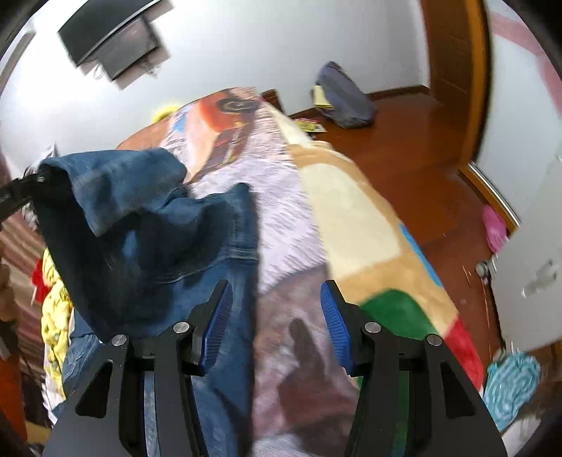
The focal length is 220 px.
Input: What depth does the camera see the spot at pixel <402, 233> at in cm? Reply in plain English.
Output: The camera is 25.0 centimeters from the spot at pixel <402, 233>.
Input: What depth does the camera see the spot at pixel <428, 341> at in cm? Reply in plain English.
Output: The camera is 6.0 centimeters from the spot at pixel <428, 341>.
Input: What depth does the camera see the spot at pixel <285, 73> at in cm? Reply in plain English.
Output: The camera is 117.9 centimeters from the spot at pixel <285, 73>.
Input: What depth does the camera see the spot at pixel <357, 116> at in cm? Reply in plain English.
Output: The camera is 114.8 centimeters from the spot at pixel <357, 116>.
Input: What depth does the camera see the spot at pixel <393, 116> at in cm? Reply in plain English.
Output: The camera is 119.1 centimeters from the spot at pixel <393, 116>.
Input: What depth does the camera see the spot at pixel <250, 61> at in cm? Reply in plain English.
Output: The camera is 107.1 centimeters from the spot at pixel <250, 61>.
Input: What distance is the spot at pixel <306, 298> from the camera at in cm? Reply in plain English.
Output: The spot at pixel <306, 298> sits about 19.0 centimeters away.
